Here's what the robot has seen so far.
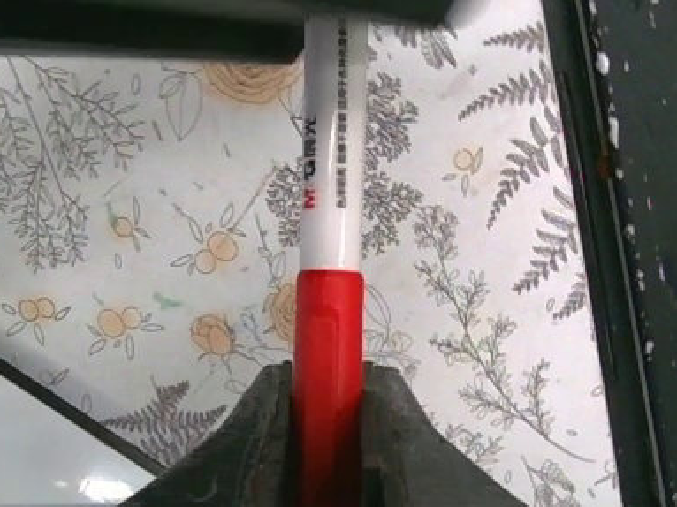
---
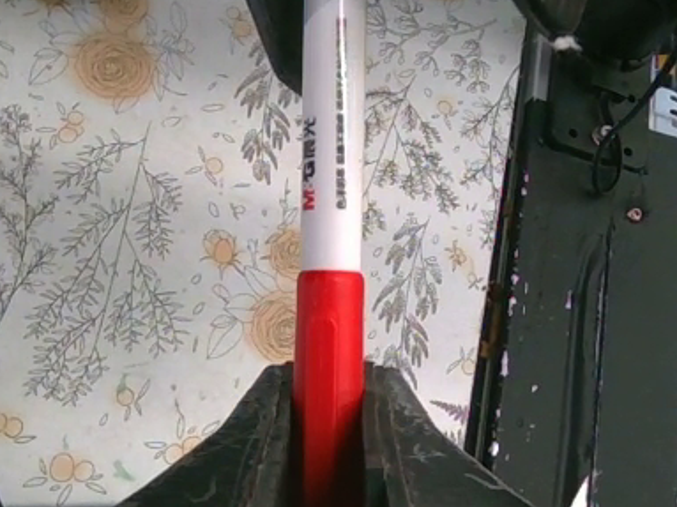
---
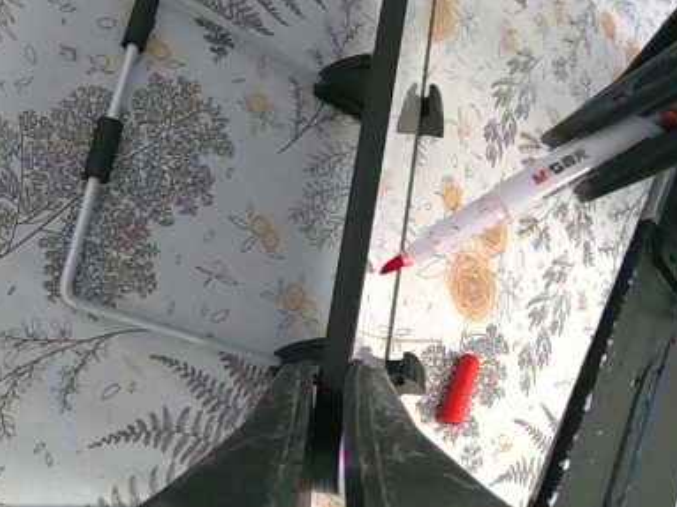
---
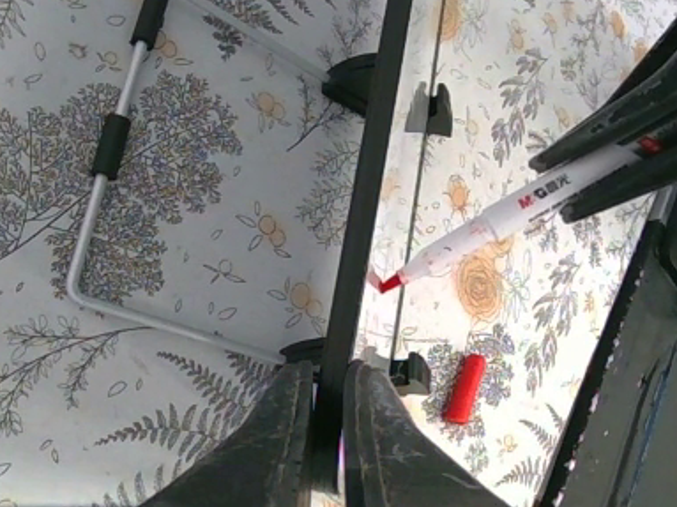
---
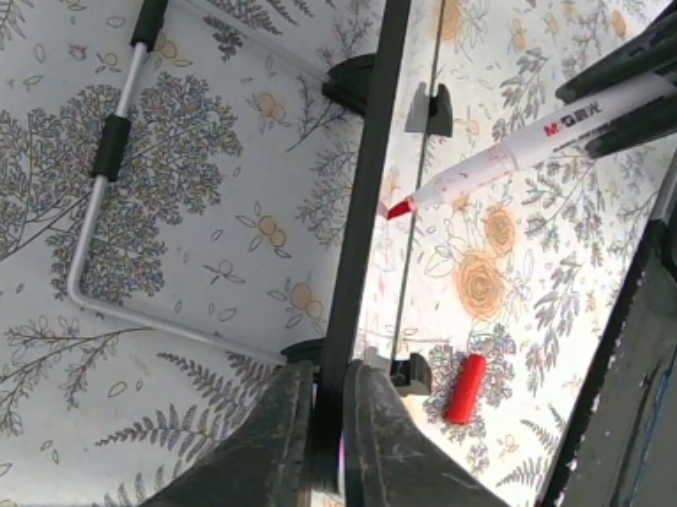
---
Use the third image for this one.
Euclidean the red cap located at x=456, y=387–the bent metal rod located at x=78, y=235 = 21 cm
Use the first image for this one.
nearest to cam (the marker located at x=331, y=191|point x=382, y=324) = the marker located at x=331, y=191
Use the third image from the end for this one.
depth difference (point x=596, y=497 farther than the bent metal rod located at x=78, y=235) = 18 cm
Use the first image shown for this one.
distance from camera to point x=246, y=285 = 31 cm
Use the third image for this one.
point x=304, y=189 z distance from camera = 38 cm
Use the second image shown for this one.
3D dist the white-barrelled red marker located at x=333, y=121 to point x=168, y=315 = 28 cm
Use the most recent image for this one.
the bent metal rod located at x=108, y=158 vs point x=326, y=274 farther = point x=326, y=274
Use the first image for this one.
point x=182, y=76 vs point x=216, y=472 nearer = point x=216, y=472
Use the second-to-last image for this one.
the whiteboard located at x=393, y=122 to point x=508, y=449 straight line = 31 cm
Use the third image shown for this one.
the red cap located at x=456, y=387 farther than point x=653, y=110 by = 22 cm
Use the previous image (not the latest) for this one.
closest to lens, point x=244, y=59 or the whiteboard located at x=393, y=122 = the whiteboard located at x=393, y=122
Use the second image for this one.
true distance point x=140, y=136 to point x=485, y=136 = 21 cm
